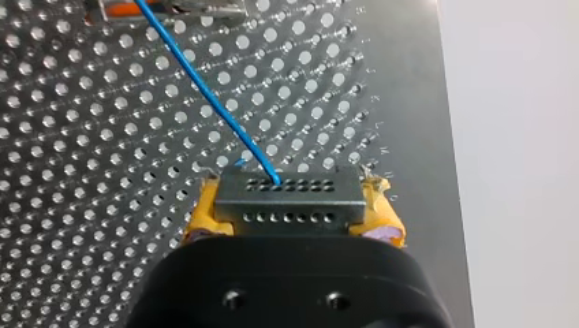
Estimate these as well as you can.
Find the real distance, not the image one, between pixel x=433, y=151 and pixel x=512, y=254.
about 14cm
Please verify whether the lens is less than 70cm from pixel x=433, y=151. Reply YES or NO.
YES
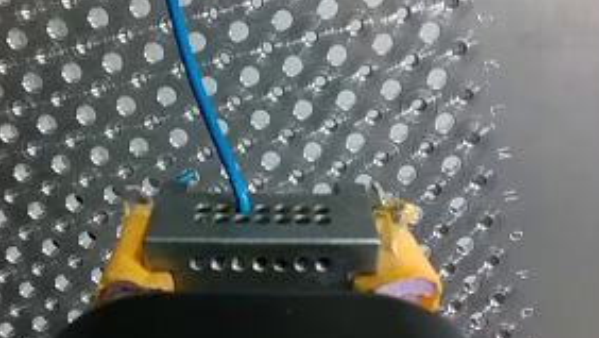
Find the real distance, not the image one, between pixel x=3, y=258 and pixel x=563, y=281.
about 29cm
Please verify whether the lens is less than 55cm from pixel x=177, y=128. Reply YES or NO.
YES
